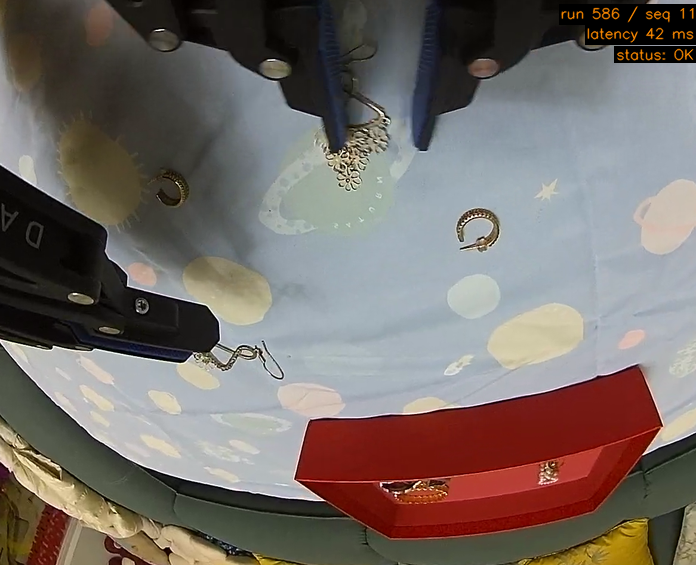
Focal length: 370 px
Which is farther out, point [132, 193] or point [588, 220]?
Point [132, 193].
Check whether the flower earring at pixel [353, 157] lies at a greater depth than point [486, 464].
No.
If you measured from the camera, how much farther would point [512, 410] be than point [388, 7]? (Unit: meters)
~0.119 m.
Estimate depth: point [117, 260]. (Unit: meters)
~0.186 m.
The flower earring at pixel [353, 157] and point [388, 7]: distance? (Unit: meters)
~0.055 m.
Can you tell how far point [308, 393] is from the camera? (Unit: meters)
~0.237 m.
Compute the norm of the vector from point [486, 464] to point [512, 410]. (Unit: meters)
~0.041 m.
